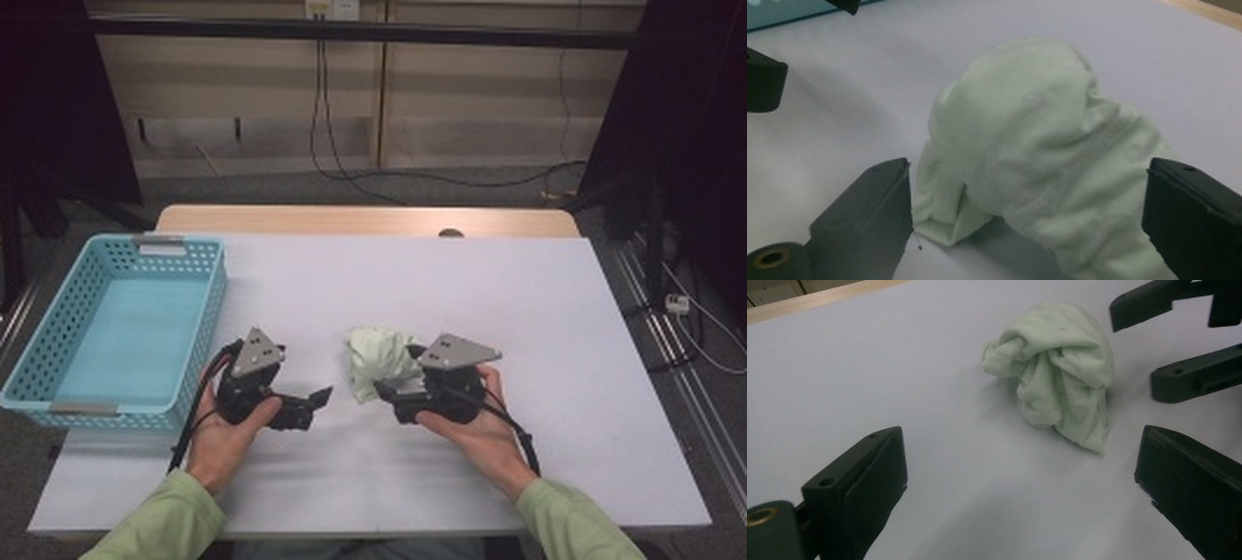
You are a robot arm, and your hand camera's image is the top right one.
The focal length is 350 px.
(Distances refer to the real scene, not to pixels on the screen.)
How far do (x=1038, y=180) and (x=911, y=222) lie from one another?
0.048 meters

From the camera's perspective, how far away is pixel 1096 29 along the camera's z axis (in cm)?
30.0

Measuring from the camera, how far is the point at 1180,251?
0.080 m

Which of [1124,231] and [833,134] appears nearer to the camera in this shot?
[1124,231]

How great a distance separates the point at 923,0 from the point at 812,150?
0.199 metres

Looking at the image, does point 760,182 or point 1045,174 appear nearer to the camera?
point 1045,174

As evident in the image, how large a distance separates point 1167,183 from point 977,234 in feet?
0.287

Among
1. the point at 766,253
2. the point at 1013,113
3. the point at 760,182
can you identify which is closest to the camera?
the point at 766,253

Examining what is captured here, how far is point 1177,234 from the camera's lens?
81mm

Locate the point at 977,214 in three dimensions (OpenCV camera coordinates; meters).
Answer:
(-0.007, 0.031, 0.142)

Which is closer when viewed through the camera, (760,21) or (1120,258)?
(1120,258)

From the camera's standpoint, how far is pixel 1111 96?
0.230 metres

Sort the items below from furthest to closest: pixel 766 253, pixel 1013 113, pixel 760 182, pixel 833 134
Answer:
pixel 833 134, pixel 760 182, pixel 1013 113, pixel 766 253

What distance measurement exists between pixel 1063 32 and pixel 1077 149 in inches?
7.78

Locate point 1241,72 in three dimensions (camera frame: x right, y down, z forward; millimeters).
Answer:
(186, -51, 260)

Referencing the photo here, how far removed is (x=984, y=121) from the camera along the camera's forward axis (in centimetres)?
12.1

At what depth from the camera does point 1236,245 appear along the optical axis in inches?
2.57

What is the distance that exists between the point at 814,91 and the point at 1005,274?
0.170 metres

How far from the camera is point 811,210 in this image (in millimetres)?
157

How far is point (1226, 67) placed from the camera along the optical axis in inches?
10.39

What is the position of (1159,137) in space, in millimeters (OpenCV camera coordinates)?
(63, -1, 132)

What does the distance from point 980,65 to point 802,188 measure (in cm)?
10.8

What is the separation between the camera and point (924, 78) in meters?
0.237
